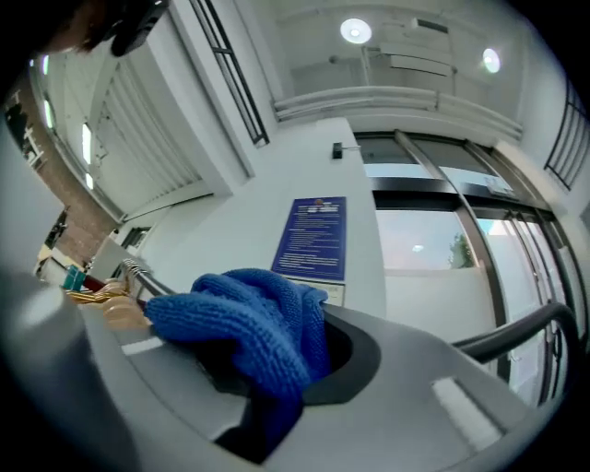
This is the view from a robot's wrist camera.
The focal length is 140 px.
[request] Does the spot at pixel (172, 240) or the spot at pixel (200, 138) sit farther from the camera?
[reply] spot at pixel (172, 240)
[request] Does the spot at pixel (281, 181) or the spot at pixel (277, 120) sit farther from the camera?
[reply] spot at pixel (277, 120)
[request] Does the spot at pixel (310, 285) or the spot at pixel (170, 178) sit farther from the camera?
[reply] spot at pixel (170, 178)
